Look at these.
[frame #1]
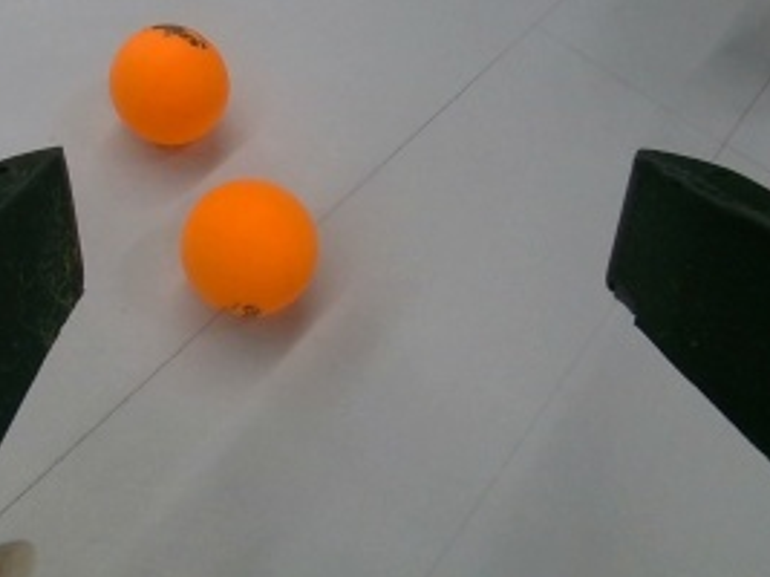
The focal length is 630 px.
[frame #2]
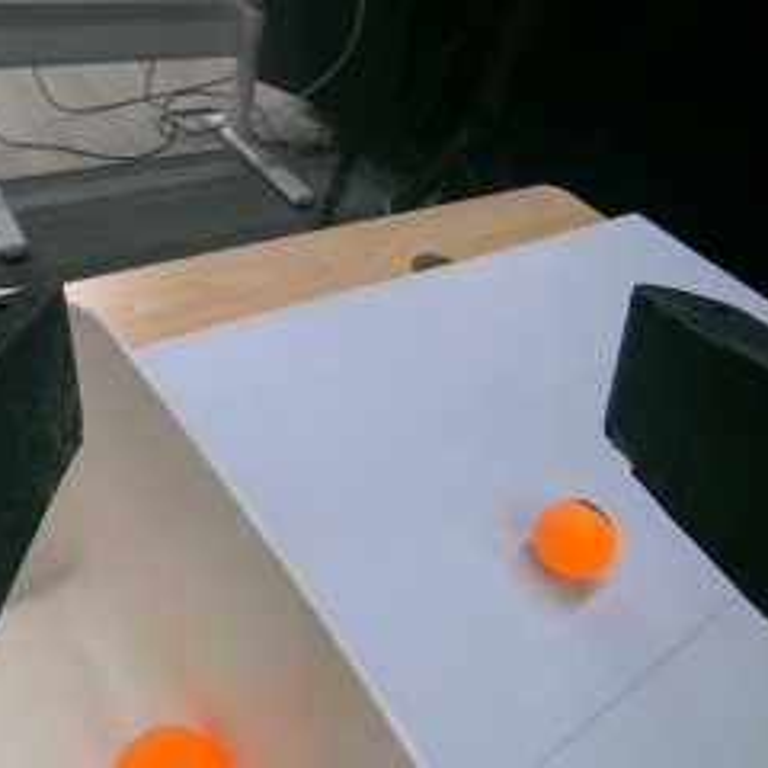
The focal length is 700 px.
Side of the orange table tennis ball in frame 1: left.
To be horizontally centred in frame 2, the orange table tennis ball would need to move left.
